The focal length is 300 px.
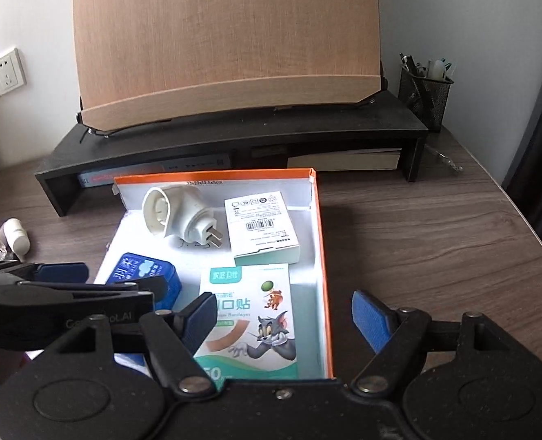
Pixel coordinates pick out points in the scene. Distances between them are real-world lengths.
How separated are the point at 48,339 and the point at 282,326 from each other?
149mm

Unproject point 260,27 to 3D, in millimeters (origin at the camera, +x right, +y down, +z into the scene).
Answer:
(-14, -223, 303)

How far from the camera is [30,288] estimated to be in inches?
4.43

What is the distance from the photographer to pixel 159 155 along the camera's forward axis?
31.4 centimetres

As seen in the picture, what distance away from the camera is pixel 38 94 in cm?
42.4

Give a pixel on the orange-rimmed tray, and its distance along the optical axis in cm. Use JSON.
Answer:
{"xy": [316, 231], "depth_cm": 25.0}

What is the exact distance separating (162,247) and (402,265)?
0.241 metres

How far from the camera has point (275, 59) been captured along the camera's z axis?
32.3 centimetres

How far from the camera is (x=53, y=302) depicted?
0.100m

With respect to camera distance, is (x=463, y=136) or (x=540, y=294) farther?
(x=463, y=136)

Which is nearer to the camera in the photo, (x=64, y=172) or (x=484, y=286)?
(x=484, y=286)

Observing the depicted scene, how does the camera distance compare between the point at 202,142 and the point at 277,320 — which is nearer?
the point at 277,320

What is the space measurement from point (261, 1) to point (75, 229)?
1.186 feet

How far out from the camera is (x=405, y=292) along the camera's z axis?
25.0 centimetres

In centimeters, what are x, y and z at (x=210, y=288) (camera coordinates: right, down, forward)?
(-4.7, 5.2, 22.7)

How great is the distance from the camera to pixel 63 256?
11.98 inches

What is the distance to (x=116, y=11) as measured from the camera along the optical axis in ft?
0.903

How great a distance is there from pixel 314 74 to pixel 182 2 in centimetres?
18.5
